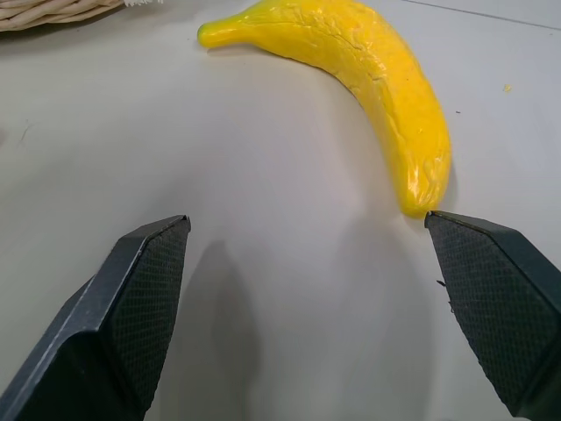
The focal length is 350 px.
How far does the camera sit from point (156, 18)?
0.696 feet

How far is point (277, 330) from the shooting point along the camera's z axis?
100 millimetres

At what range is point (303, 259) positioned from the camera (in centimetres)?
11.5

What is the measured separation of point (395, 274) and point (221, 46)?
5.66 inches

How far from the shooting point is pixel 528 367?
2.42 inches

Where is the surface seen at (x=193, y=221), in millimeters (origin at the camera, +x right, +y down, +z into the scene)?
(-29, 4, 122)

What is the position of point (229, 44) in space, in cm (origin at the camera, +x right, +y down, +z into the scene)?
(-2.6, -9.3, 19.4)

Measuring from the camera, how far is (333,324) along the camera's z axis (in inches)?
4.02

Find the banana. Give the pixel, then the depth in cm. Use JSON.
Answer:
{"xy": [368, 71], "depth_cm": 14.2}

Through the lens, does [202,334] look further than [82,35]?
No

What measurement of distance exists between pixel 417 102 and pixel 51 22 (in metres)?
0.19

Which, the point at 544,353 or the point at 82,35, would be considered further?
the point at 82,35

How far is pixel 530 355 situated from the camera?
0.200 feet

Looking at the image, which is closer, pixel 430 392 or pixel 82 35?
pixel 430 392

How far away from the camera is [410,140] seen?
0.12 m

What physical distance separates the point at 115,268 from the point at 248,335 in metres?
0.05

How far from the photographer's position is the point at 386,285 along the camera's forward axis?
111 millimetres

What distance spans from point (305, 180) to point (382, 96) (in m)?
0.04
